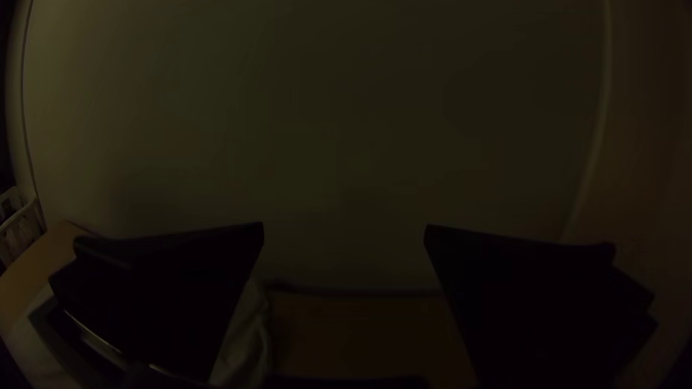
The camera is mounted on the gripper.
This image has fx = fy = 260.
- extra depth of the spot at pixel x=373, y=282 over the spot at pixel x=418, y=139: 11.9 centimetres
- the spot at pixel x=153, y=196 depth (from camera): 39.9 centimetres
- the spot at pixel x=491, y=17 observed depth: 26.5 centimetres
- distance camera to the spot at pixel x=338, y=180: 38.3 centimetres
